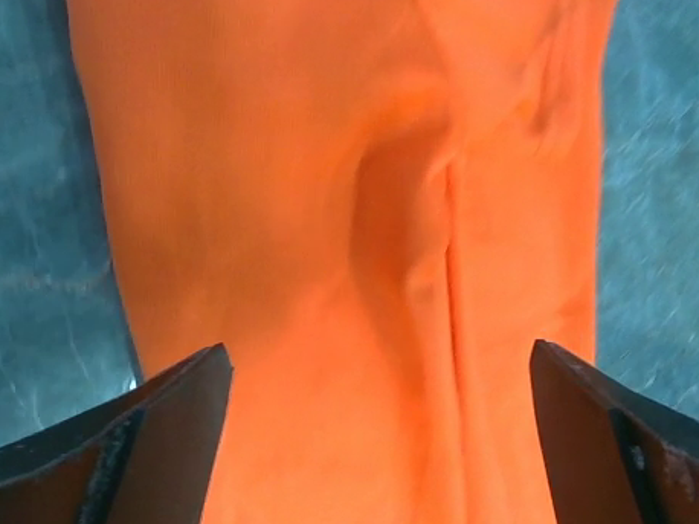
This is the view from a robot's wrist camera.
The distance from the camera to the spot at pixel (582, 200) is 26.7 cm.
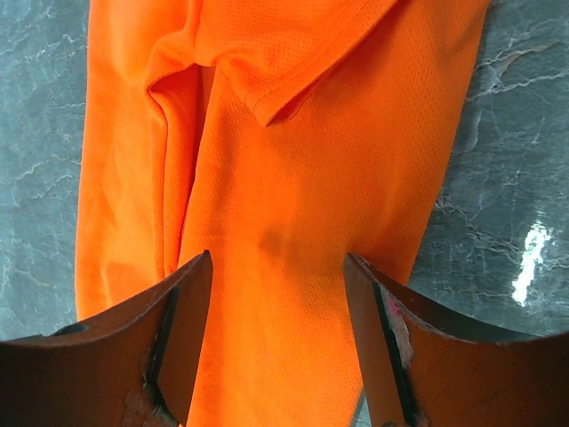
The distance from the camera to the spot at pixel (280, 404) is 17.5 cm.
